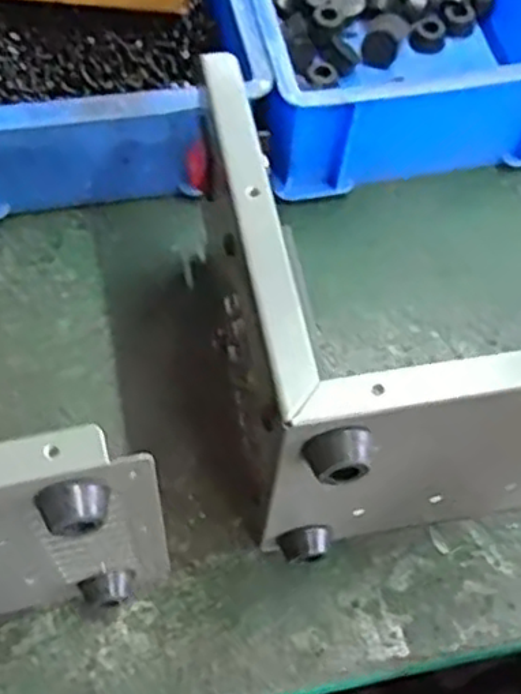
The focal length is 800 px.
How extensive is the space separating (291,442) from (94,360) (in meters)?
0.199

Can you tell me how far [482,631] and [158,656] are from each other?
15.5 cm

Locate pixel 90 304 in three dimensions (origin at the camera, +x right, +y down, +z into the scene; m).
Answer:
(-0.099, -0.024, 0.464)

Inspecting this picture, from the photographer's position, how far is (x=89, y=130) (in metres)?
0.435

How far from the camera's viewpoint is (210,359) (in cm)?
44.5

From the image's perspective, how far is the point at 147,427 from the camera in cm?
42.4

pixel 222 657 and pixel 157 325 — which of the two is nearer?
pixel 222 657

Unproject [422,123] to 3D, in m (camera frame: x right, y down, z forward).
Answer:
(0.091, -0.125, 0.473)

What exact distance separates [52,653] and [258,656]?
0.316 feet

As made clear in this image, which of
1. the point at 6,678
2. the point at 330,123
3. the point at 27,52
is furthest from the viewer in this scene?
the point at 27,52

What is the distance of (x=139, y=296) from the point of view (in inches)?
18.45

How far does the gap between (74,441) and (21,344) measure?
206mm

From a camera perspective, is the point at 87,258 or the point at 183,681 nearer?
the point at 183,681

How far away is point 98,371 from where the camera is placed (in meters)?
0.442

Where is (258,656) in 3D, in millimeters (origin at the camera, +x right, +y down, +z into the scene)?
(-1, 146, 369)

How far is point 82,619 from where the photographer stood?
37.1 centimetres

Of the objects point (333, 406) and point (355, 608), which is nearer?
point (333, 406)

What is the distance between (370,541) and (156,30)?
1.103 ft

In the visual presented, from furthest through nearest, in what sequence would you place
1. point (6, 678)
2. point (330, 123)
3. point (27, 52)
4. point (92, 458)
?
point (27, 52)
point (330, 123)
point (6, 678)
point (92, 458)

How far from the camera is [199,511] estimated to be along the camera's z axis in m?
0.402

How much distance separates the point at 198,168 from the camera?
38.7 centimetres

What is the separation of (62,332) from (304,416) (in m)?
0.226

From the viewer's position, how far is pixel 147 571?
0.374 m
